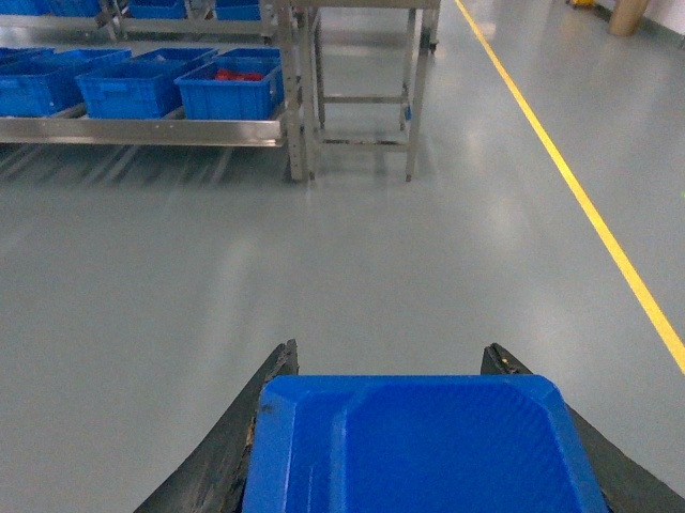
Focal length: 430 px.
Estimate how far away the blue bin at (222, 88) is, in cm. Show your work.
Actual size: about 38.0 cm
Opposite edges: (180, 88), (277, 88)
Size in the image = 277 - 180 = 97 px
Depth = focal length * actual size / size in the image = 430 * 38.0 / 97 = 168.5 cm
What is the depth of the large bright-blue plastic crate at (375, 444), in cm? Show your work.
Actual size: about 4.9 cm
Opposite edges: (254, 444), (580, 444)
Size in the image = 580 - 254 = 326 px
Depth = focal length * actual size / size in the image = 430 * 4.9 / 326 = 6.5 cm
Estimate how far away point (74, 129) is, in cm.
174.7
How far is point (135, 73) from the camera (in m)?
2.021
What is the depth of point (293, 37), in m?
1.662
